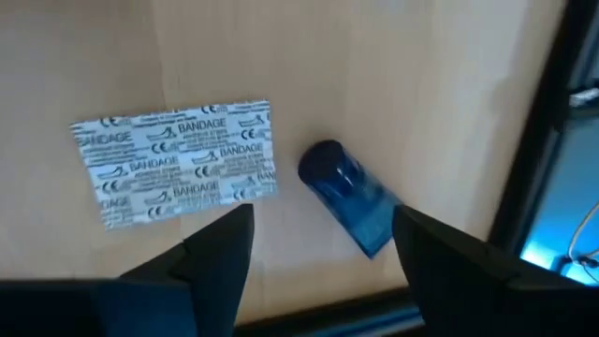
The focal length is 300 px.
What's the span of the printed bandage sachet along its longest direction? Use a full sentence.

The maximum extent of the printed bandage sachet is roughly 9.0 cm.

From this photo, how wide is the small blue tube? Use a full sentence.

The true width of the small blue tube is 3.4 cm.

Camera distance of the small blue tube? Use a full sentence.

Seen from the camera, the small blue tube lies at a depth of 17.4 cm.

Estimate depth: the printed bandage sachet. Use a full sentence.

Judging by eye, the printed bandage sachet is 15.6 cm from the camera.

